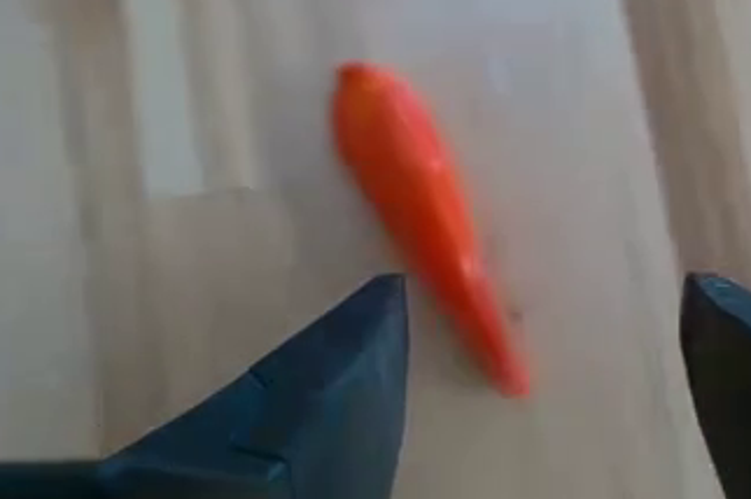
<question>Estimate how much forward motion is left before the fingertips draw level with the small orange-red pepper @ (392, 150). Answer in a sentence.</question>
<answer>In the pointing direction, the distance still to close between the jaws and the small orange-red pepper @ (392, 150) is 0.022 m.</answer>
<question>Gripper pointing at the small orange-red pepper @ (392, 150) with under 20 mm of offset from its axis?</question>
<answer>no</answer>
